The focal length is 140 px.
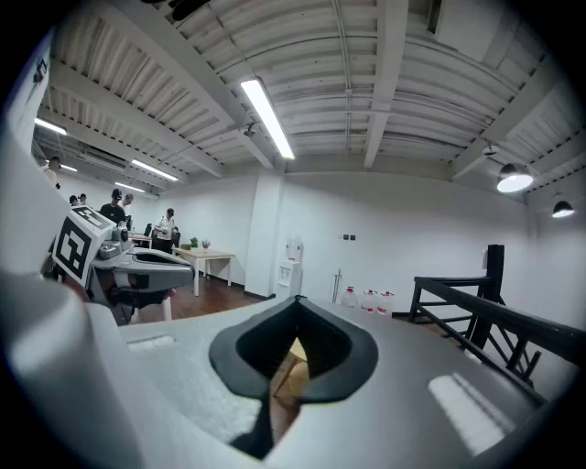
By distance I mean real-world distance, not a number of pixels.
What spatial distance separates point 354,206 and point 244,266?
236.4cm

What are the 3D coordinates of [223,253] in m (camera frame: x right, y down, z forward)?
(-1.532, 0.404, 2.676)

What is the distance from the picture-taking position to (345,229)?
2.22 metres

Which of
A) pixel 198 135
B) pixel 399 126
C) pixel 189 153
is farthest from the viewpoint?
pixel 189 153

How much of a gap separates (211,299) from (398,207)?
11.139 feet

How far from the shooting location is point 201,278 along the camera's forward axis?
278.9 centimetres

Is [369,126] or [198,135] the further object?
[198,135]

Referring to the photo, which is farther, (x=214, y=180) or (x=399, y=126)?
(x=214, y=180)

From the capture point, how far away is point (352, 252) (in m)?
2.16

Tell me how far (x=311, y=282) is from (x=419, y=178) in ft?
8.72

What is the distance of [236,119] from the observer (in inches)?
51.27

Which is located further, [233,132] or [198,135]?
[198,135]

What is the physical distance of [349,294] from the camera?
1965mm

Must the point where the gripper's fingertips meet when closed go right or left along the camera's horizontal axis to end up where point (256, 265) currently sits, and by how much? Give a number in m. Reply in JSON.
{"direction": "left", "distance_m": 0.707}

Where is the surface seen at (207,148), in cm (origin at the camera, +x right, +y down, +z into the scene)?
(-183.5, -173.1, 227.9)

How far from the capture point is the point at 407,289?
5.983 ft

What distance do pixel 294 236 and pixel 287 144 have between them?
132.0 cm

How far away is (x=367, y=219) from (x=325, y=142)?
1438mm

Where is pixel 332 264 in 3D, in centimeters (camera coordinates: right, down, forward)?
(58.2, 50.3, 222.8)

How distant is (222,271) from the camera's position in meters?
2.82

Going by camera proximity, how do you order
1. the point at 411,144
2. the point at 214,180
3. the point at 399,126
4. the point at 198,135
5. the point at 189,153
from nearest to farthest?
the point at 399,126 < the point at 411,144 < the point at 198,135 < the point at 189,153 < the point at 214,180

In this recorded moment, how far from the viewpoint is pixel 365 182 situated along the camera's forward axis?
216.9cm

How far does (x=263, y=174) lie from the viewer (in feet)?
8.18

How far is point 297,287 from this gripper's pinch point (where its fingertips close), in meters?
2.28

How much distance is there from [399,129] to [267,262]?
288.3cm

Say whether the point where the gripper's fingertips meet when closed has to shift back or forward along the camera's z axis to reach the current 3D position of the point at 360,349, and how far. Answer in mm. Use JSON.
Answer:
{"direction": "back", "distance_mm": 51}

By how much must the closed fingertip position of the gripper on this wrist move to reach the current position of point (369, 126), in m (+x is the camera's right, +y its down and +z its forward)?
(0.954, -1.465, 1.339)
